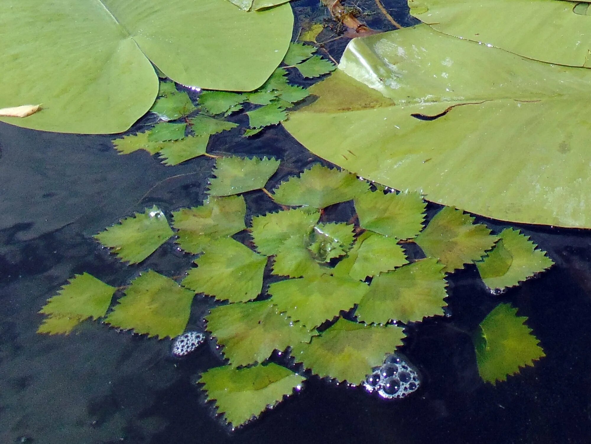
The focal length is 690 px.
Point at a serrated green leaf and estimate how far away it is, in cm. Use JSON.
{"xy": [348, 350], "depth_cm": 31.2}
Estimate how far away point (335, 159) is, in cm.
38.9
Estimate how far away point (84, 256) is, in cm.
36.1
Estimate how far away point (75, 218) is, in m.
0.38
